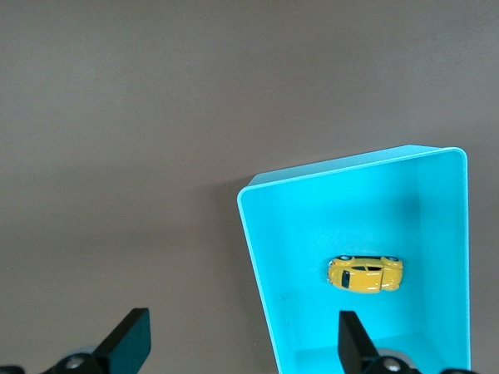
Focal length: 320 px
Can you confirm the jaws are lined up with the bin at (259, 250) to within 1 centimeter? no
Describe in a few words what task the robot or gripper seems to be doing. Picking or placing a toy car in a bin
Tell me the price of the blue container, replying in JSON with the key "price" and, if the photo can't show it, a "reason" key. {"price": null, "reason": "The photo doesn't show what the container cost."}
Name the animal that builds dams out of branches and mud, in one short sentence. Beavers build dams out of branches and mud.
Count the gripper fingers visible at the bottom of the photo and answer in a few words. Two gripper fingers
